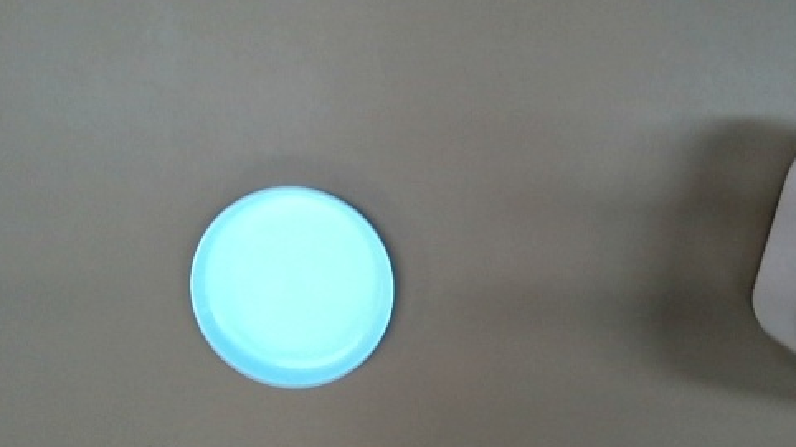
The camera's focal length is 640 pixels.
The physical width of the light blue plate at <291, 269> comes out to 18.8 centimetres.
